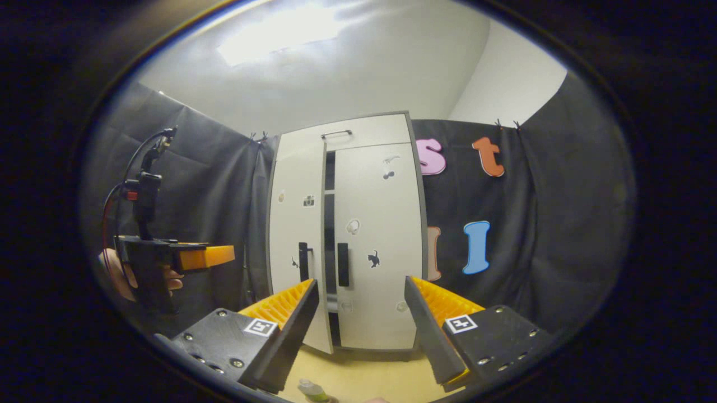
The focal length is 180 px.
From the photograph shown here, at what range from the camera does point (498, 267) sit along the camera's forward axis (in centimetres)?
70.6

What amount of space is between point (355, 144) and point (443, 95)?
1965 mm

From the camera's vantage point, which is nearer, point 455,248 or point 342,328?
point 342,328

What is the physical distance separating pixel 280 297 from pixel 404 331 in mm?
508

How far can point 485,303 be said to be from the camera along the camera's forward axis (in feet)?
2.254

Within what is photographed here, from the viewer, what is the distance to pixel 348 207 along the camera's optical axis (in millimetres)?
518

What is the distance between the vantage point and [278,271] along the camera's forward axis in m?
0.507

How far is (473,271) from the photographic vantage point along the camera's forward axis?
74.5 centimetres

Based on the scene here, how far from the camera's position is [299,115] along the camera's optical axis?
194.7 centimetres

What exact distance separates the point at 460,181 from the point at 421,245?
22.33 inches

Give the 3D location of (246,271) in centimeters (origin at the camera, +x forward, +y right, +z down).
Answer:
(82.1, -65.4, 42.9)

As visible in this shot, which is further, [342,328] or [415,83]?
[415,83]

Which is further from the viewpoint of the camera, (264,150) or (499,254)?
(264,150)

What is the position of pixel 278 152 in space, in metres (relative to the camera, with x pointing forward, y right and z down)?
(0.643, -0.329, -0.244)

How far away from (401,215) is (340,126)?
0.438 m

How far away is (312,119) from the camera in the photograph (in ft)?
6.740

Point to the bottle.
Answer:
(311, 389)

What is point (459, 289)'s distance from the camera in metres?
0.748
